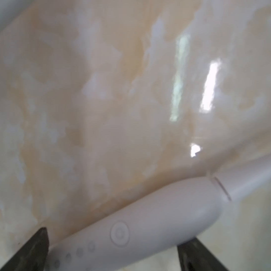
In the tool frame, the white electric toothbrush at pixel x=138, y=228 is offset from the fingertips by 1.1 centimetres right, 2.3 centimetres up and 1.2 centimetres back.
